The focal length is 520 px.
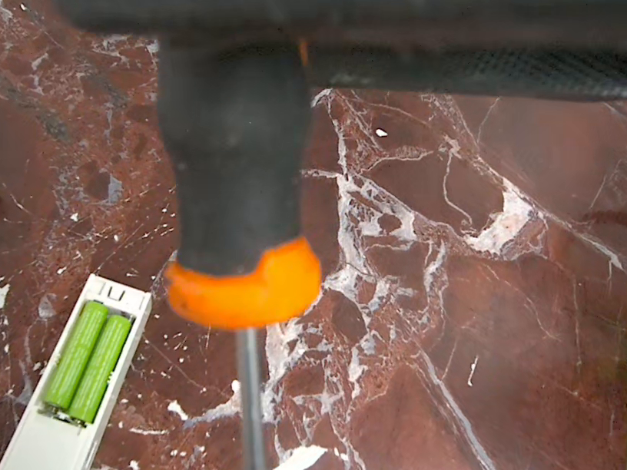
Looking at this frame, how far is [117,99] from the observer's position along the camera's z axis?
30.9 centimetres

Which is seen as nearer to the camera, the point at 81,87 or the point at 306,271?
the point at 306,271

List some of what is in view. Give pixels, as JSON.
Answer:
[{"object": "screwdriver", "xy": [238, 173]}]

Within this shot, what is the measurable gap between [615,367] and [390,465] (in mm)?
147

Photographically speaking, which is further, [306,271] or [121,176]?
[121,176]

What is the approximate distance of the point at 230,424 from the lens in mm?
238

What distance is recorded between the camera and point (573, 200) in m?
0.364

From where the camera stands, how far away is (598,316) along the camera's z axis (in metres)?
0.323

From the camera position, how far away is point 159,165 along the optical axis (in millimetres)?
294

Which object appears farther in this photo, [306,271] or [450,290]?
[450,290]

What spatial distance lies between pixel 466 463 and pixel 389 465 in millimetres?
39

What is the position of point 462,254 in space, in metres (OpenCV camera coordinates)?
(0.086, 0.010, 0.319)

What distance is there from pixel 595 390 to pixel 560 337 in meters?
0.030

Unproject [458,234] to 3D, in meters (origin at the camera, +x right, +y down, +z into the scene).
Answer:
(0.086, -0.001, 0.326)

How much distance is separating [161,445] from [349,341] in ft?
0.338

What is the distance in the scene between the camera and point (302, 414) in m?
0.249

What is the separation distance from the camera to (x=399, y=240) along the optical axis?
12.27 inches

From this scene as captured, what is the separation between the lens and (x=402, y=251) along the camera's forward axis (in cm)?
30.9
